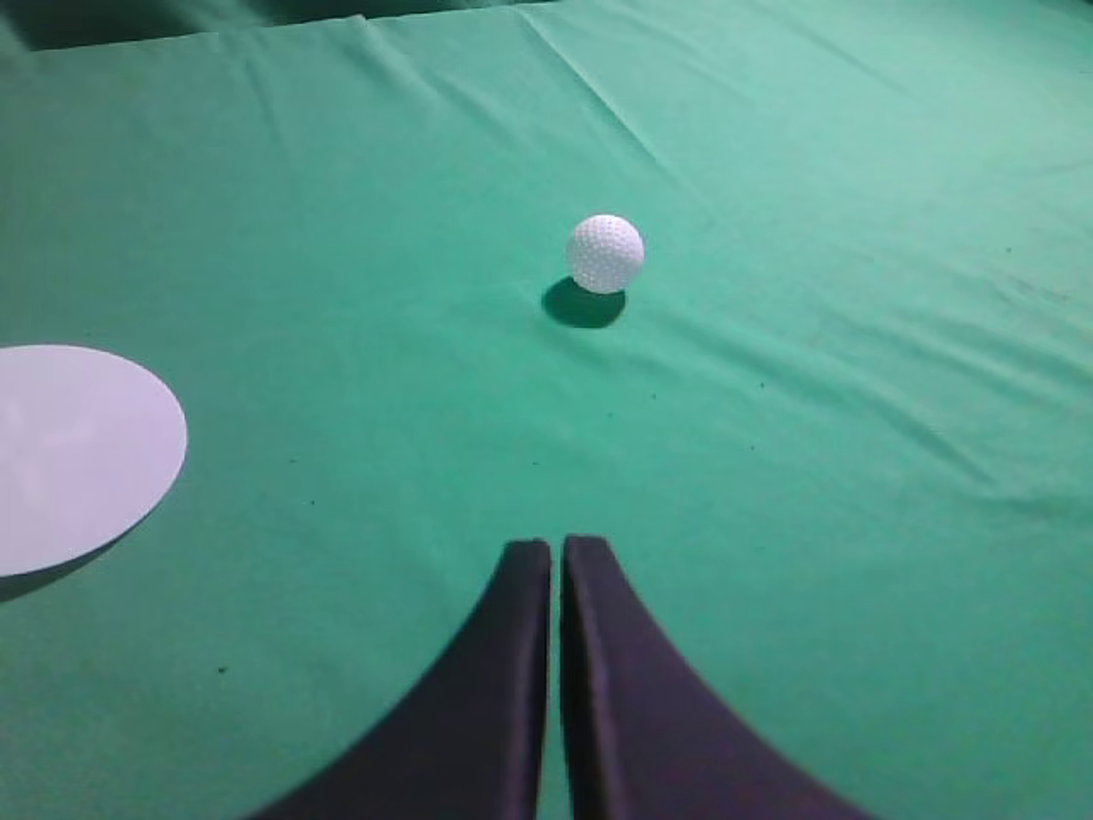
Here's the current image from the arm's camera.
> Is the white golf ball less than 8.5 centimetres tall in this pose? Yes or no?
Yes.
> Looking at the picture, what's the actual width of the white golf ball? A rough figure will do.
Approximately 4 centimetres.
